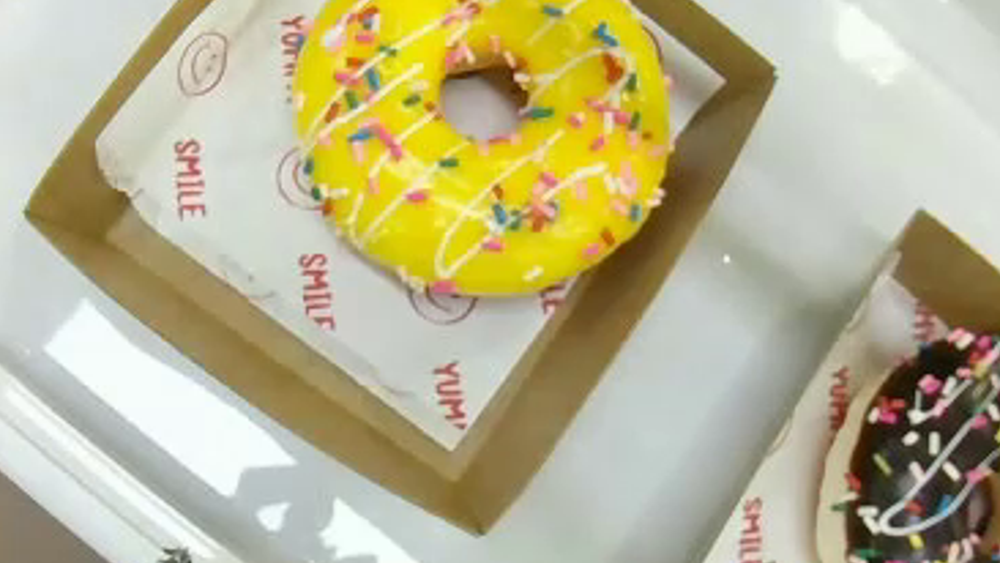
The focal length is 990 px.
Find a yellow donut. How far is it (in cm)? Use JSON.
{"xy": [512, 214], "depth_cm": 22.4}
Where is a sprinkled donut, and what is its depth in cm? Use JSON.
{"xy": [965, 501], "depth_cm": 22.0}
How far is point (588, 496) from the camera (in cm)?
24.7
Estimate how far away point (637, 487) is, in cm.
24.9
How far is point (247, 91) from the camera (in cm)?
24.7
